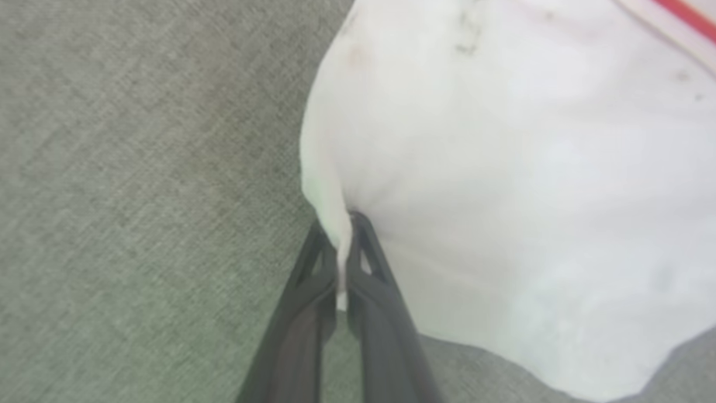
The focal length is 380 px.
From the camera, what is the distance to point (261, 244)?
0.318ft

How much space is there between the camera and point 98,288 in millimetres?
95

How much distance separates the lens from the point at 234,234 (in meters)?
0.096

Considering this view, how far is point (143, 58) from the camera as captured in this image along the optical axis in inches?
3.58

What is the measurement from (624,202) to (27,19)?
162 mm

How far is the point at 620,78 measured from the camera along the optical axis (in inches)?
3.99

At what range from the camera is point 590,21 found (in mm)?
100

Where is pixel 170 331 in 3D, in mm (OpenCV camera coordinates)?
(-49, 34, 97)

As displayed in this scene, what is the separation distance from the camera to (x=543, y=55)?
98 millimetres

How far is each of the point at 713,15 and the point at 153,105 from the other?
0.155 m

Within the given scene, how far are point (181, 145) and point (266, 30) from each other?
0.035m

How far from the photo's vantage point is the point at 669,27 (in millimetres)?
103

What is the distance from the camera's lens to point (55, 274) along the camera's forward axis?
0.094m

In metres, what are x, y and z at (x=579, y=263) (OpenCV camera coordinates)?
(0.062, 0.017, 0.106)

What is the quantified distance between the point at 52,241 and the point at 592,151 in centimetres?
14.2

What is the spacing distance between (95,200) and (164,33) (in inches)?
1.76

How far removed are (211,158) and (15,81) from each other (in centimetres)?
5.2

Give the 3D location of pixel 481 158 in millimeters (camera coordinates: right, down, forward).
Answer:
(32, -11, 100)
